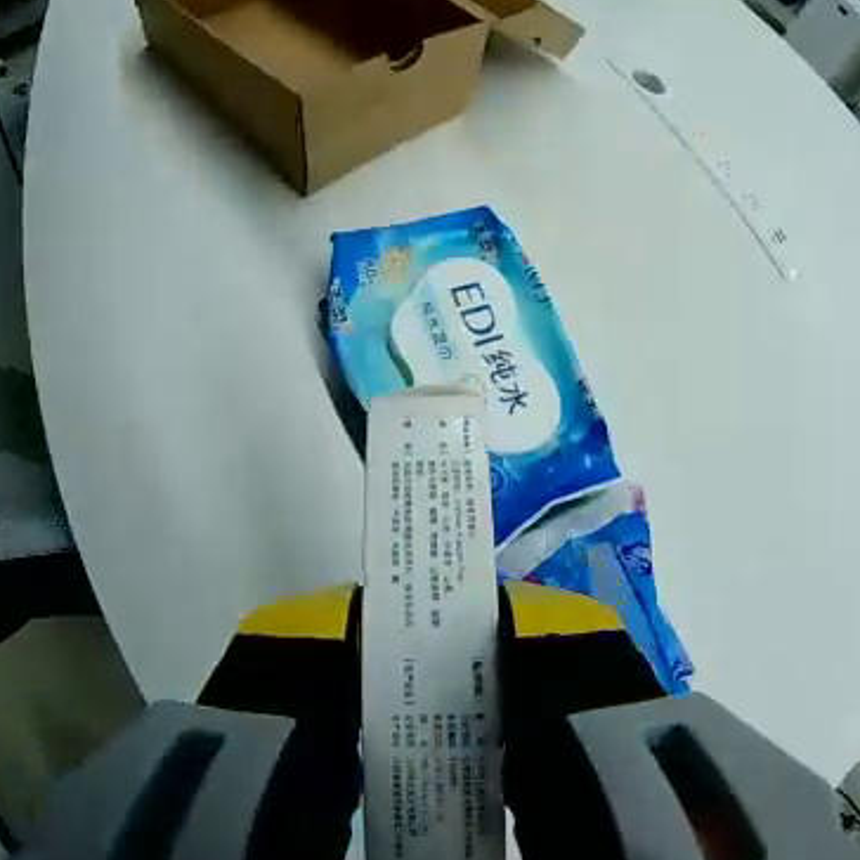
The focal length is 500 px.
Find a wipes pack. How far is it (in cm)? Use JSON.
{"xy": [435, 301], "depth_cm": 25.8}
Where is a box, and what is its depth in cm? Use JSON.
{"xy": [329, 29], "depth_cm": 37.8}
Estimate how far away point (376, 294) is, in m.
0.26
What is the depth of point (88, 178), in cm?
29.5
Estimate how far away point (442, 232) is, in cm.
27.4
